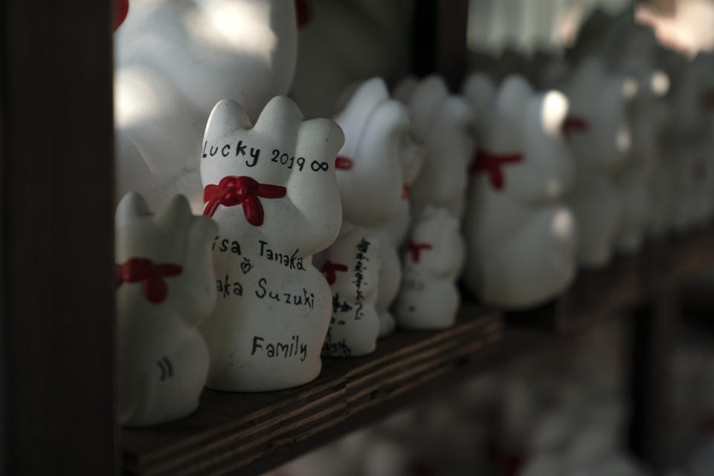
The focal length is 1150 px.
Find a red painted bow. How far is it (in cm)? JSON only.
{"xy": [241, 196], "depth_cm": 49.9}
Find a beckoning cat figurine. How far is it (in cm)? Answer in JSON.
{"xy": [269, 243], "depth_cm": 50.2}
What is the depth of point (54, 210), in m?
0.407
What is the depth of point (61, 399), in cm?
41.7
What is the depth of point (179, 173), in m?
0.554
